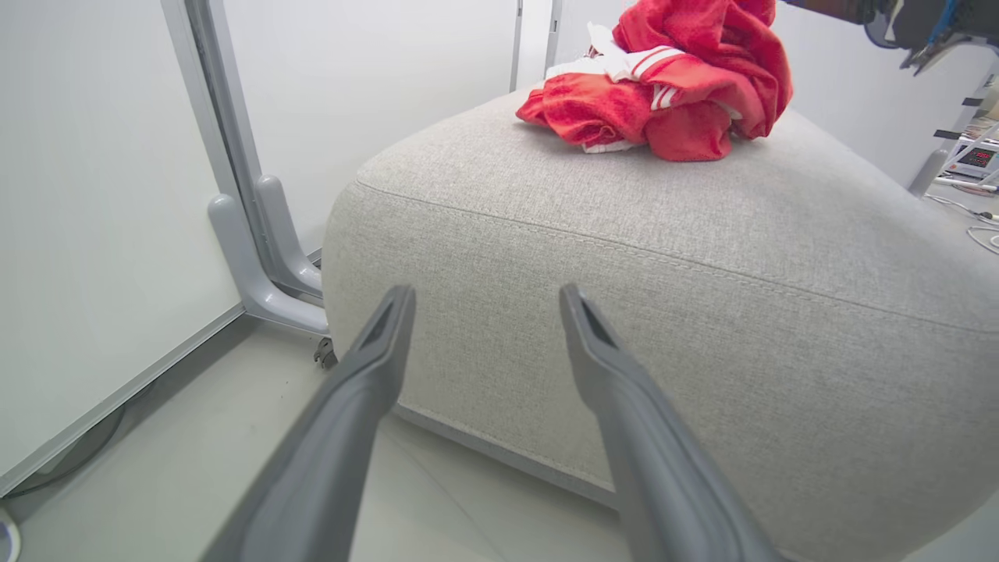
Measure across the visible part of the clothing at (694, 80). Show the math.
Actual size ≈ 21.4 cm
Edge pixels: (544, 80), (791, 80)
Size in pixels = 791 - 544 = 247 px
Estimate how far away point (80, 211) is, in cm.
35.7
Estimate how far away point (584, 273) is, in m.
0.259
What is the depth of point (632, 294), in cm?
25.0
